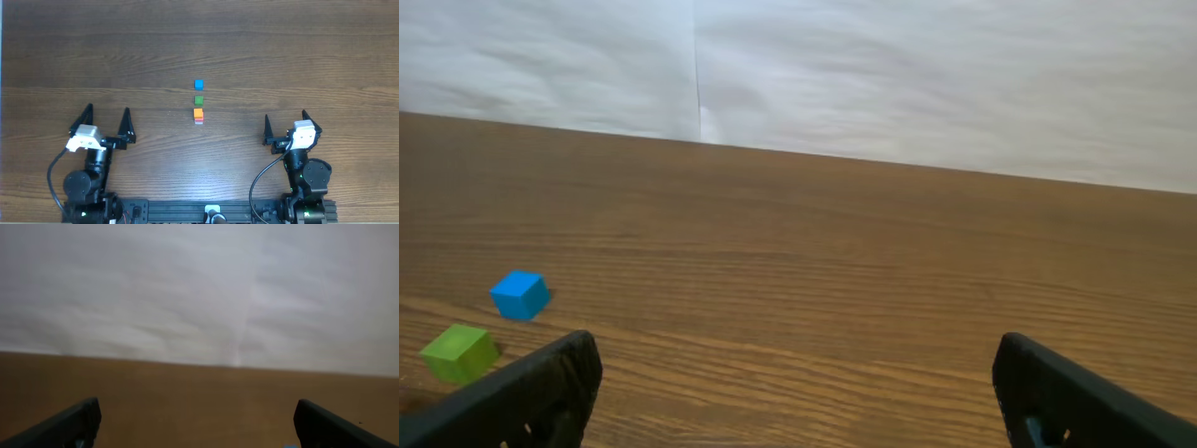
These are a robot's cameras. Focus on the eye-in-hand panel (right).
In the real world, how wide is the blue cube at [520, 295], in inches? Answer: 1.6 inches.
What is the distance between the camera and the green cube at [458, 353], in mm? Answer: 260 millimeters.
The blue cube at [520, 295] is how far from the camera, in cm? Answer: 31.2 centimeters.
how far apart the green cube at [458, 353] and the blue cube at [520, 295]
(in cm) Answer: 6.0 centimeters.
